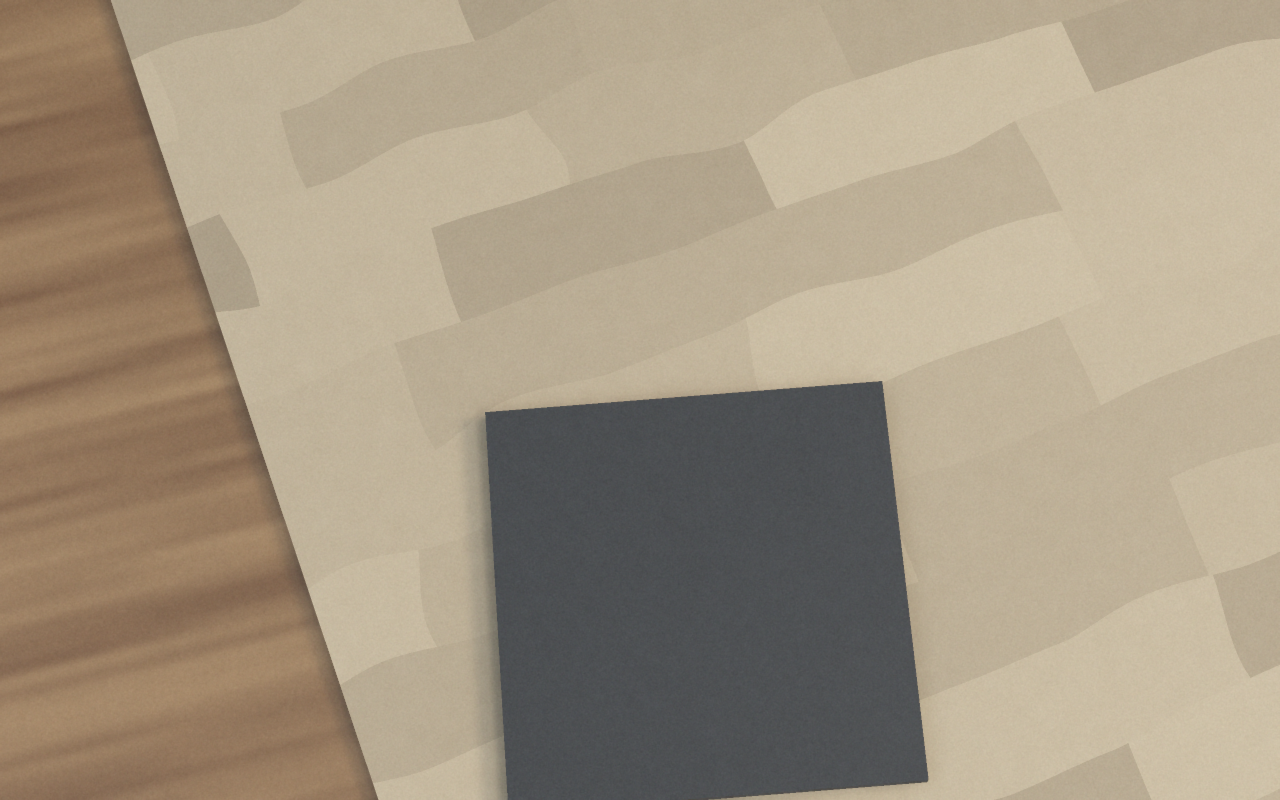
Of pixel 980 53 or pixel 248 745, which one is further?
pixel 980 53

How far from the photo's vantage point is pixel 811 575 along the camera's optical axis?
331mm

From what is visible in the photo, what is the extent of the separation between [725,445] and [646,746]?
4.8 cm

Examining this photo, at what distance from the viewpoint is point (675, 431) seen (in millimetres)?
338

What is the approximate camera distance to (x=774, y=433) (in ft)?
1.108

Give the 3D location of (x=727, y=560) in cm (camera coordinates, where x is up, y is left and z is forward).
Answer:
(-2.4, -1.3, 33.2)

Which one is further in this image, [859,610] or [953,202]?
[953,202]

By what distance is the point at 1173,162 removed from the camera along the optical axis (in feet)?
1.158

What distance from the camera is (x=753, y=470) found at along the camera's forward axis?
13.23 inches

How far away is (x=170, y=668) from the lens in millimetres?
332

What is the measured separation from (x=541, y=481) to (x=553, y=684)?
3.1 cm

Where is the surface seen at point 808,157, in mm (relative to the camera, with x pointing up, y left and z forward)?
(39, -27, 354)

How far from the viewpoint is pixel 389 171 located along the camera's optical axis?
0.355 meters

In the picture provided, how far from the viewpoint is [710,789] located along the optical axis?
0.322 m

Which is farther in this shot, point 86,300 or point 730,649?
point 86,300

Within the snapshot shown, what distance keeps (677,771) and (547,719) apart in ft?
0.068

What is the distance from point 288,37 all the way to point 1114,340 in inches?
5.61
